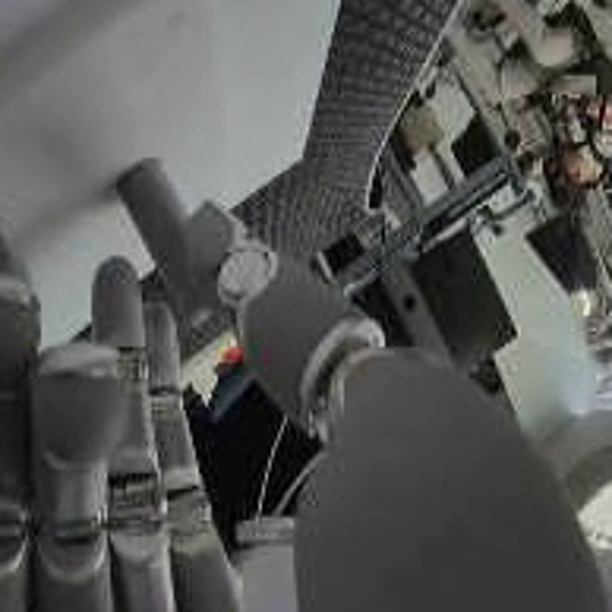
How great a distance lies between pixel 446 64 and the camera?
1004mm

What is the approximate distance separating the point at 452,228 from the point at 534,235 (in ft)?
5.949

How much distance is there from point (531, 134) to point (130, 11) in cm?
271.5

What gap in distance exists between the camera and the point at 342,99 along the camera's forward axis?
0.215 meters

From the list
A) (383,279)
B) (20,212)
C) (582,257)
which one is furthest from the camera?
(582,257)

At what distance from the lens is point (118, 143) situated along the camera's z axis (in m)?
0.110

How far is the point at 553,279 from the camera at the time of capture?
9.160ft

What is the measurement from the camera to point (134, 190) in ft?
0.406

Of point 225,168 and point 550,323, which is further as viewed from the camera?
point 550,323

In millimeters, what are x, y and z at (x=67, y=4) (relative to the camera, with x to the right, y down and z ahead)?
(-42, -47, 66)

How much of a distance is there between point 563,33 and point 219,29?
7.366 feet

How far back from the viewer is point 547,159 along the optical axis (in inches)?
93.56

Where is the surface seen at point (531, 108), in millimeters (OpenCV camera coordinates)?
(1305, -950, 2256)

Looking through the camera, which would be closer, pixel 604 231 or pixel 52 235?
pixel 52 235

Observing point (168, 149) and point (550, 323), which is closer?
point (168, 149)

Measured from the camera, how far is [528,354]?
288.0 centimetres

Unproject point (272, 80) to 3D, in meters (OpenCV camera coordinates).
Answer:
(-0.010, -0.064, 0.145)

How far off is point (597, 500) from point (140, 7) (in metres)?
2.902

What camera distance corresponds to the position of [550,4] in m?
1.819

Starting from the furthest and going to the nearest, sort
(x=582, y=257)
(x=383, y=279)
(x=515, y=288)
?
(x=515, y=288)
(x=582, y=257)
(x=383, y=279)

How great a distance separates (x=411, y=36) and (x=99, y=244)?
0.168m

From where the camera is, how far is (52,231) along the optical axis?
11.6cm

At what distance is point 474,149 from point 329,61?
1.299 meters
